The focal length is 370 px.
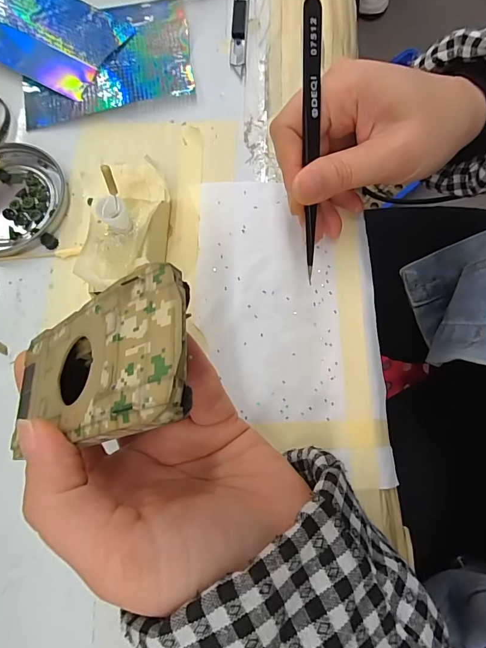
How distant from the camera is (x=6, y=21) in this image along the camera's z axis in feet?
0.95

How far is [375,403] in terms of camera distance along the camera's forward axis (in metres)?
0.20

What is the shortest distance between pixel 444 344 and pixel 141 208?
0.824 ft

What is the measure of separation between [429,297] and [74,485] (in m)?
0.35

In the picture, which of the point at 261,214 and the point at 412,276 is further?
the point at 412,276

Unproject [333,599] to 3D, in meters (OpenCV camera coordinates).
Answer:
(0.027, 0.081, 0.103)

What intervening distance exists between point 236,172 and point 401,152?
10.9 cm

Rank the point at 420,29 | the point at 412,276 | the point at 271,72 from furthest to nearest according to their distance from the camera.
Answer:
the point at 420,29 > the point at 412,276 > the point at 271,72

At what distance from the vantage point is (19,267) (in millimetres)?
246

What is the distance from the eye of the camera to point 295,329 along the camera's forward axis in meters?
0.22

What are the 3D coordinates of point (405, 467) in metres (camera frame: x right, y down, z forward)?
(0.200, 0.177, 0.430)

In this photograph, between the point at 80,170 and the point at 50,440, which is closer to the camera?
the point at 50,440

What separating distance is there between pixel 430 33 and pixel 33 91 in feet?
5.33

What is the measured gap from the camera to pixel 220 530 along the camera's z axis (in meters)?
0.12

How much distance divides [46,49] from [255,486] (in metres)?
0.33

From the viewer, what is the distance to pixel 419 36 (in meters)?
1.33

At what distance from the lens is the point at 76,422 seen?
0.401 feet

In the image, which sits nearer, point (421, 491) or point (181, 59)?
point (181, 59)

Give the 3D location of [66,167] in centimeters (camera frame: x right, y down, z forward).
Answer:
(-11.9, -10.6, 26.6)

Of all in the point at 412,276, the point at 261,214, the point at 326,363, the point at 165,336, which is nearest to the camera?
the point at 165,336

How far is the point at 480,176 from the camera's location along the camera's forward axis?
0.739ft

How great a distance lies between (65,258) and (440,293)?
1.093ft

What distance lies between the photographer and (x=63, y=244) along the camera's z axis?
0.25m
